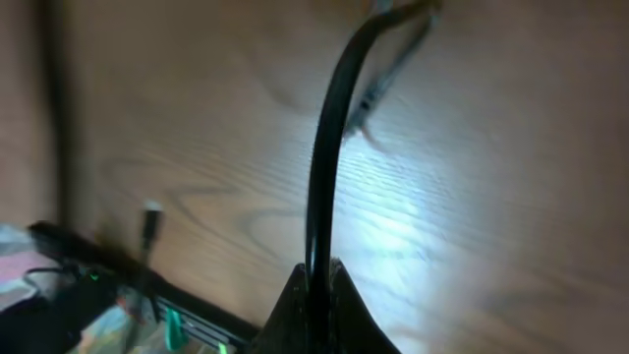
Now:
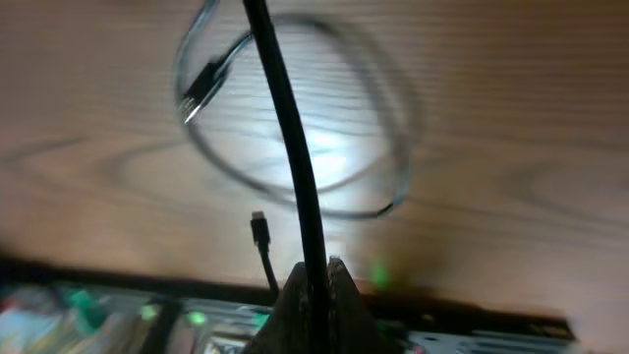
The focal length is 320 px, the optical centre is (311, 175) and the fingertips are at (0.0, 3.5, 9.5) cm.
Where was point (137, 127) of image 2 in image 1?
[273, 193]
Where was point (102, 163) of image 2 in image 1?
[239, 215]
